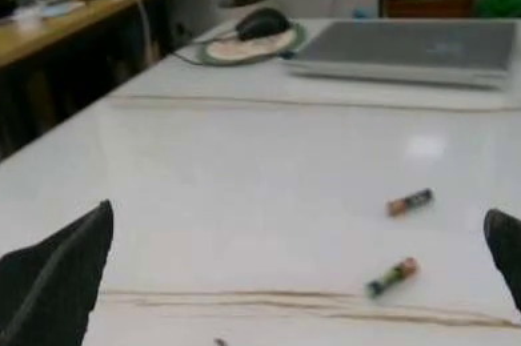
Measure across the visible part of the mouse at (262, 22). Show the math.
Physical size ≈ 10.1 cm
Edges: (236, 28), (286, 18)
Size in the image = √((286 - 236)² + (28 - 18)²) = 51 px
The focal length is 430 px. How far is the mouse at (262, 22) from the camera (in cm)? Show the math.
Distance from the camera = focal length · physical size / size in the image = 430 · 10.1 / 51 = 85.2 cm
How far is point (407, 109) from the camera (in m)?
0.530
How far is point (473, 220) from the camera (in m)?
0.366
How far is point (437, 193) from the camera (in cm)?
40.1
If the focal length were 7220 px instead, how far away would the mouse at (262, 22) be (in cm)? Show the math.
Distance from the camera = focal length · physical size / size in the image = 7220 · 10.1 / 51 = 1429.8 cm
